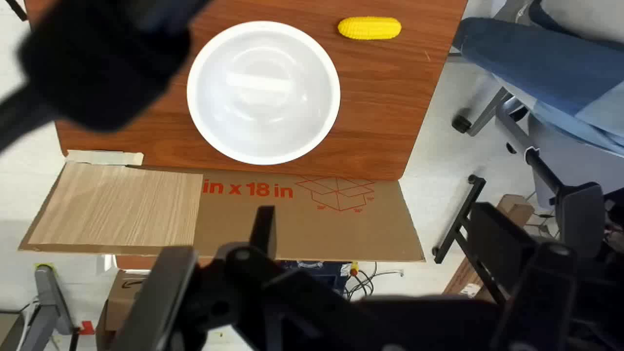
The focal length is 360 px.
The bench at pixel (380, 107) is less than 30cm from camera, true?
No.
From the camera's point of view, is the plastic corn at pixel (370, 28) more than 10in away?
Yes.
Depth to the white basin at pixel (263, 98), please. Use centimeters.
55.5cm.
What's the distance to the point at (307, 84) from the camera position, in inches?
21.7in.
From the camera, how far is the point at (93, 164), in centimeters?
59.5cm.
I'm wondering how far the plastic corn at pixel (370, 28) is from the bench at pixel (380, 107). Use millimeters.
136mm.
